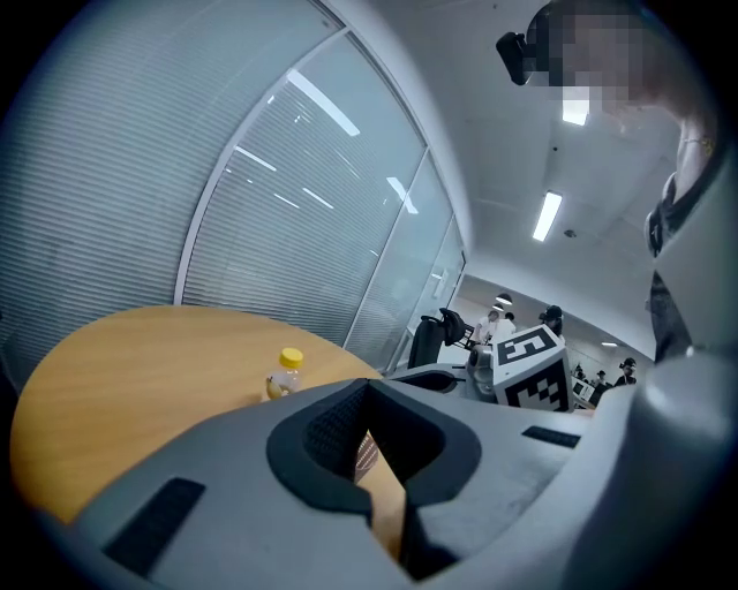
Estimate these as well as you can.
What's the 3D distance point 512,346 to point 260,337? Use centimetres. Approximately 73.2 centimetres
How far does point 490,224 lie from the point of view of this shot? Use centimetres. Approximately 326.0 centimetres
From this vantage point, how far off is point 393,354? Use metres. Approximately 2.278 metres
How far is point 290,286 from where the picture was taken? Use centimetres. Approximately 88.8 centimetres
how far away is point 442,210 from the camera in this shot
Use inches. Approximately 73.2 inches
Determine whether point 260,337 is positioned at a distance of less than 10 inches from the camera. No
